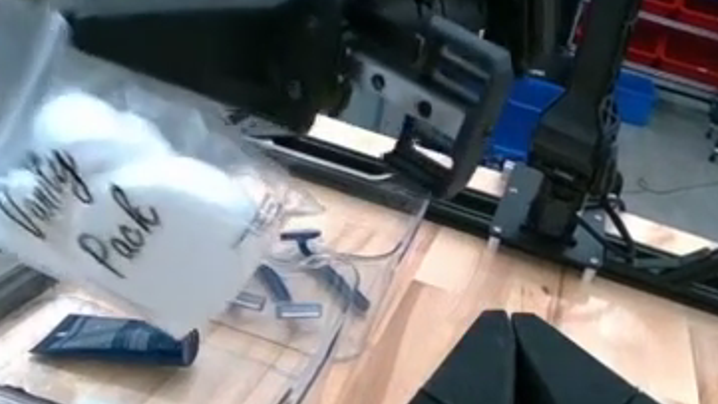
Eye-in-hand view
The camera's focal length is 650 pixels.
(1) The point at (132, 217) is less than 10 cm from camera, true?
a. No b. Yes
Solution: a.
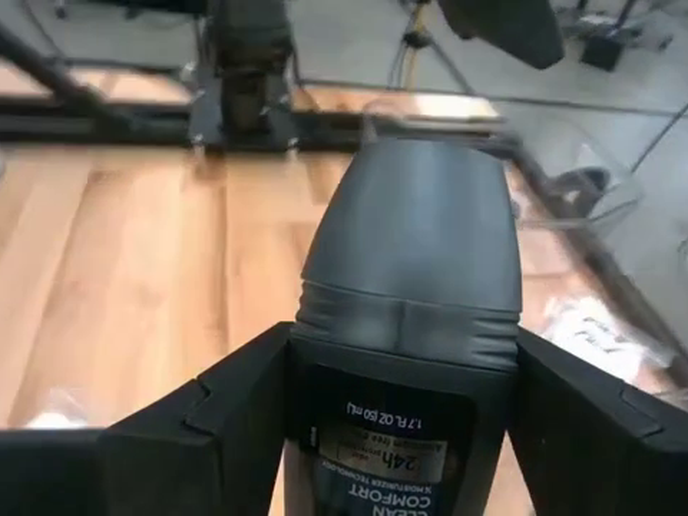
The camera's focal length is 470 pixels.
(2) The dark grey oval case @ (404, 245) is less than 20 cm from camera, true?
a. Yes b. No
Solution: a.
